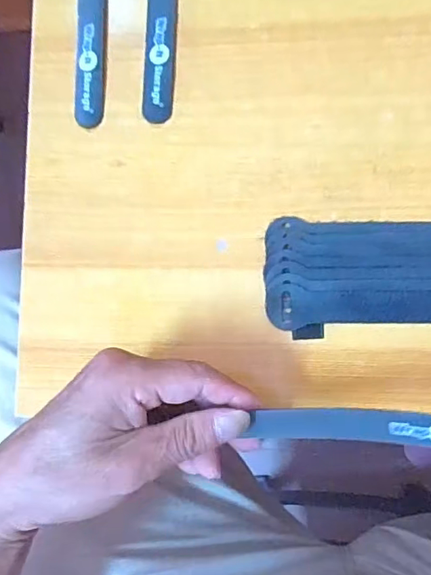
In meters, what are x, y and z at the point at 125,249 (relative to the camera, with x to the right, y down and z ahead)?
(-0.057, -0.021, 0.348)

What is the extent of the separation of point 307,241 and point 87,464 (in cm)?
18.0

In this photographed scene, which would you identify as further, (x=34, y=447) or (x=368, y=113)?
(x=368, y=113)

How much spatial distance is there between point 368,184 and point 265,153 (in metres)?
0.068

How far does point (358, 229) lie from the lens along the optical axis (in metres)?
0.319

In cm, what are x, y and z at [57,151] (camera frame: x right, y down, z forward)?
(-10.3, -8.6, 36.9)

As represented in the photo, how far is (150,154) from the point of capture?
35.7 cm

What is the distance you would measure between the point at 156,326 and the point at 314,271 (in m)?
0.106

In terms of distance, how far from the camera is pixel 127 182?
35.8 centimetres

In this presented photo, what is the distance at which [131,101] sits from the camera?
363mm

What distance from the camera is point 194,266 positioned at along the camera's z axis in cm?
33.8

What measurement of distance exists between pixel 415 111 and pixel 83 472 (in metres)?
0.281

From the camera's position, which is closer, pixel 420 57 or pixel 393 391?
pixel 393 391

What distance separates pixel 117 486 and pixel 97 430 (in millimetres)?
28

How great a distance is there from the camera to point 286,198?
1.091 ft

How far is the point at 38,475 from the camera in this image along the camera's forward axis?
23.2 centimetres

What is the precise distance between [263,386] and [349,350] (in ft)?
0.187

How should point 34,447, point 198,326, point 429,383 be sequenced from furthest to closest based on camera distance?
point 198,326 → point 429,383 → point 34,447

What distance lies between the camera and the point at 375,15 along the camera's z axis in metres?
0.342

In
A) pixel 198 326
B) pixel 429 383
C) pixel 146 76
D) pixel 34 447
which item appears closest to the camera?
pixel 34 447

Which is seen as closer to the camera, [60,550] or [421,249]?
[421,249]

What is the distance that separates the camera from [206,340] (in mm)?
327

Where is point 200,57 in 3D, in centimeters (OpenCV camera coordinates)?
(-0.8, -14.3, 36.0)
